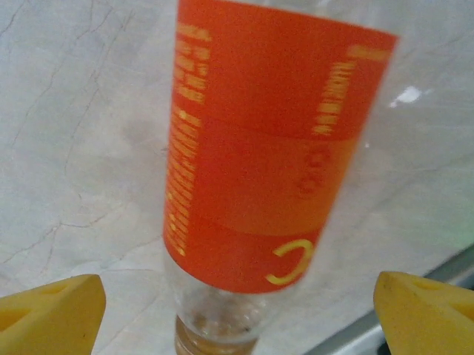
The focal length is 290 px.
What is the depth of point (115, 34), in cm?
11.8
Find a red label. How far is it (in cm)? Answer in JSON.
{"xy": [275, 86], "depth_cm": 6.1}
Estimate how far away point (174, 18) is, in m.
0.113
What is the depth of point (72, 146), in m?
0.140
